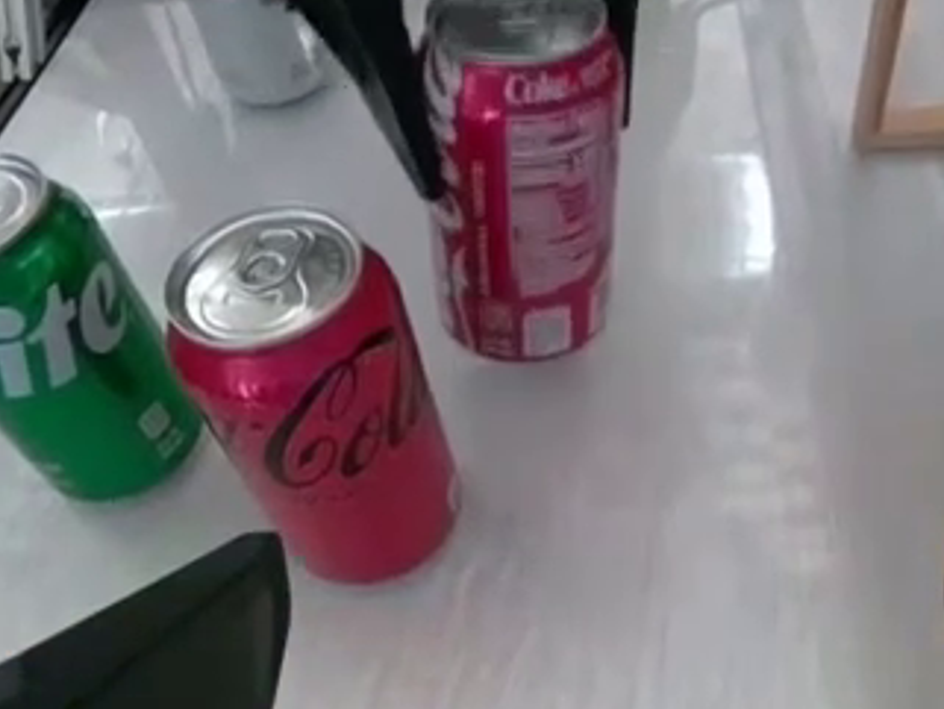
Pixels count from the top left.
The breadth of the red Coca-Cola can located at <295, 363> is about 60 mm.
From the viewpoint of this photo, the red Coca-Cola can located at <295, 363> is 245 mm away.
